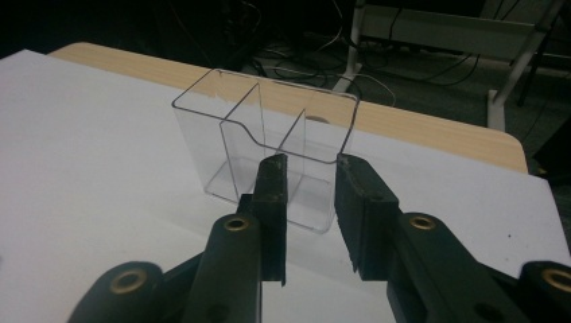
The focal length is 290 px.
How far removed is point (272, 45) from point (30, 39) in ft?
4.300

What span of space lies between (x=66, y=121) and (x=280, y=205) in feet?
1.364

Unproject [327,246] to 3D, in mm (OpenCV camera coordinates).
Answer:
(36, 71, 242)

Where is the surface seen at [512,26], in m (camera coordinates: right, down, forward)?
(0.949, -0.562, 1.212)

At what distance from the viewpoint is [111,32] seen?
4.440 feet

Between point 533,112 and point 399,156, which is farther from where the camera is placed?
point 533,112

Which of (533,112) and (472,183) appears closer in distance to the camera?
(472,183)

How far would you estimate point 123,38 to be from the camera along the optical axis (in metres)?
1.412

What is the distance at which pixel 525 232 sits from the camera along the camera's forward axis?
245 mm

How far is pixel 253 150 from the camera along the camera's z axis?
21.3 cm

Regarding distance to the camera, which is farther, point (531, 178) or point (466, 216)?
point (531, 178)

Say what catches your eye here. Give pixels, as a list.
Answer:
- organizer [270,152]

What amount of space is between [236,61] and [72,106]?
1.407 m

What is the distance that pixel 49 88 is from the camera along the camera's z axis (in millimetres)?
435

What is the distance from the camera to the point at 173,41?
4.967 feet

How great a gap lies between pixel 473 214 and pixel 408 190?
0.057 m

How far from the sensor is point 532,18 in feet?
4.702

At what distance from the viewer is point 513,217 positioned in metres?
0.256
